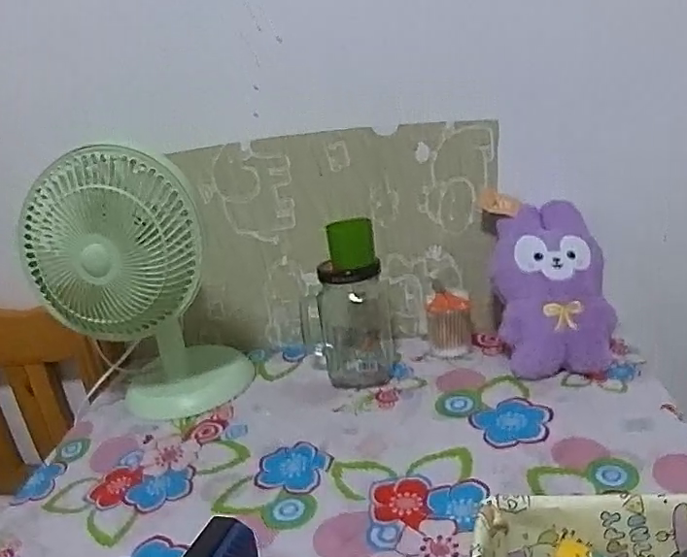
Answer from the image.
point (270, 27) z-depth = 72 centimetres
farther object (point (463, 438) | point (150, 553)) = Point (463, 438)
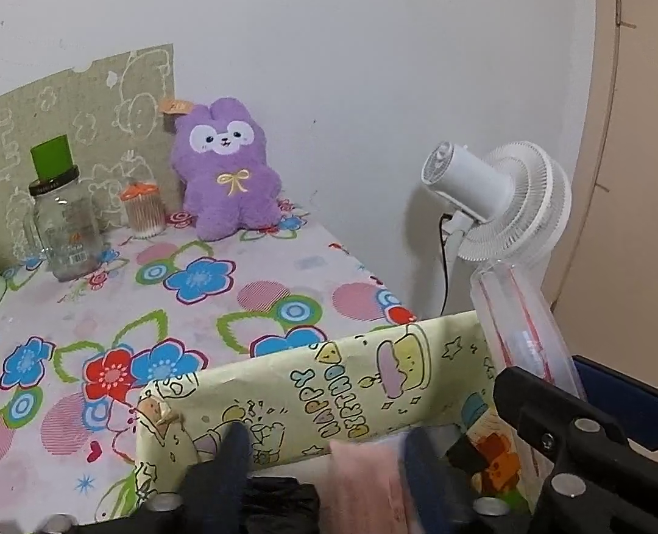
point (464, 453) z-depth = 16 centimetres
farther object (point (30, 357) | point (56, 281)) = Point (56, 281)
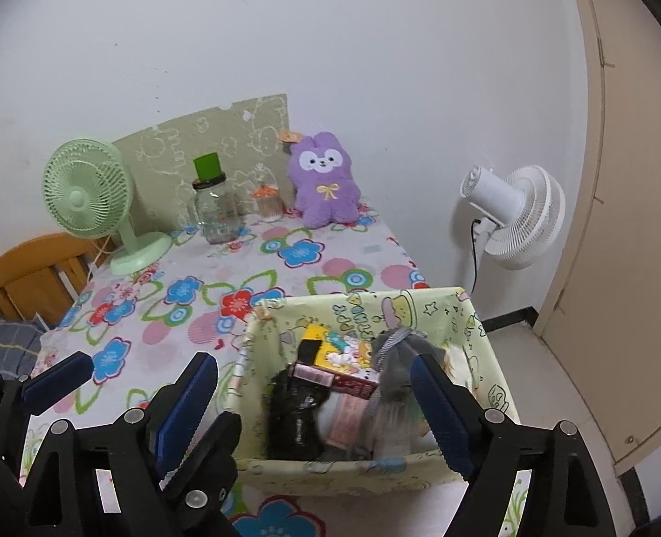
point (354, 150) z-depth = 66 centimetres
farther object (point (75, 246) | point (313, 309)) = Point (75, 246)
